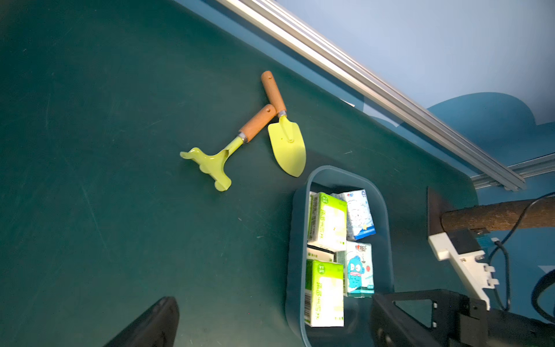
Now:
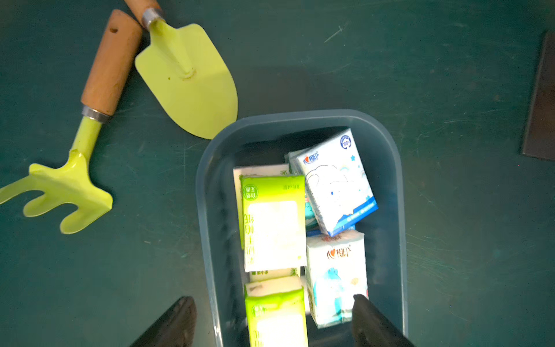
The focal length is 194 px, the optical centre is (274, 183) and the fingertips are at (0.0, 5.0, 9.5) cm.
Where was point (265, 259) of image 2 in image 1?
[328, 237]
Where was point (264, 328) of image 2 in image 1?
[323, 282]
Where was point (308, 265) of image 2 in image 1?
[346, 250]
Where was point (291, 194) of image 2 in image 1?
[342, 208]
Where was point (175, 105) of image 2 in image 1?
[280, 152]
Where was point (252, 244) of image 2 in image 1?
[323, 226]
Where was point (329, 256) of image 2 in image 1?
[356, 248]
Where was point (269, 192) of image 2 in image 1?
[332, 203]
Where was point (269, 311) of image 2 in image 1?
[327, 270]
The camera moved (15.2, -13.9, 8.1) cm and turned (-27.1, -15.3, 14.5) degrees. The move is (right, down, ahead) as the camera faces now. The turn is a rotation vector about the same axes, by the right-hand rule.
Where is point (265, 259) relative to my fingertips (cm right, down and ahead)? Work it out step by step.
In image 1: (328, 237)
Lens distortion: small
With the camera's turn undone = (328, 237) rotated by (27.1, 15.3, -14.5) degrees = (392, 120)
Shift in y = 120 − 259 = -139 px
Pixels from centre = 120 − 183 = -63 px
Depth = (focal length × move down − pixels from centre × move ahead) ÷ shift = (194 × (-13.9) − (-63) × 8.1) ÷ (-139) = (-2696.6 − (-510.3)) ÷ (-139) = -2186.3 ÷ (-139) = 15.7 cm
Right of the camera ≈ -0.7 cm
Down from the camera ≈ 5.7 cm
Offset = (right, down, depth) − fingertips = (-0.7, 5.7, 15.7) − (0.0, 5.0, 9.5) = (-0.7, 0.7, 6.2) cm
Between the fingers? no
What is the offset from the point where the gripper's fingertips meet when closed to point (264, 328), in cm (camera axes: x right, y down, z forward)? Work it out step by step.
In image 1: (323, 282)
Lens distortion: small
With the camera's turn undone = (323, 282) rotated by (27.1, 15.3, -14.5) degrees = (388, 167)
Shift in y = 167 − 328 = -161 px
Pixels from centre = 167 − 183 = -16 px
Depth = (focal length × move down − pixels from centre × move ahead) ÷ shift = (194 × (-13.9) − (-16) × 8.1) ÷ (-161) = (-2696.6 − (-129.6)) ÷ (-161) = -2567 ÷ (-161) = 15.9 cm
Right of the camera ≈ -0.8 cm
Down from the camera ≈ 11.0 cm
Offset = (right, down, depth) − fingertips = (-0.8, 11.0, 15.9) − (0.0, 5.0, 9.5) = (-0.8, 6.0, 6.4) cm
Between the fingers? no
